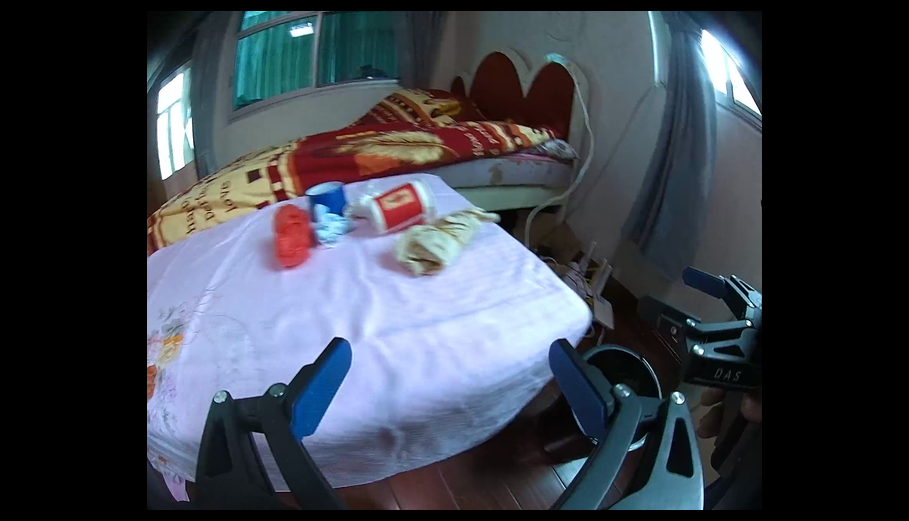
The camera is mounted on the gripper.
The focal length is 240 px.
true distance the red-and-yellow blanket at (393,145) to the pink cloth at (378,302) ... 52.0 cm
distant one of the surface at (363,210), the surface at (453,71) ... The surface at (453,71)
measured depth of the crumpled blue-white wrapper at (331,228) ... 29.6 cm
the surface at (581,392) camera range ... 7.3 cm
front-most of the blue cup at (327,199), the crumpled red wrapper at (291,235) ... The crumpled red wrapper
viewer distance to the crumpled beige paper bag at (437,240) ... 24.6 cm
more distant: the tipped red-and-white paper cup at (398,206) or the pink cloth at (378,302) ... The tipped red-and-white paper cup
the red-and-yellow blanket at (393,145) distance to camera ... 56.4 cm
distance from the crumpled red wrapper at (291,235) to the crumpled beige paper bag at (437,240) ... 18.5 cm
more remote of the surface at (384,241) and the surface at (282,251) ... The surface at (384,241)
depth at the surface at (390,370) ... 16.2 cm
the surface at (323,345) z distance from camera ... 17.4 cm
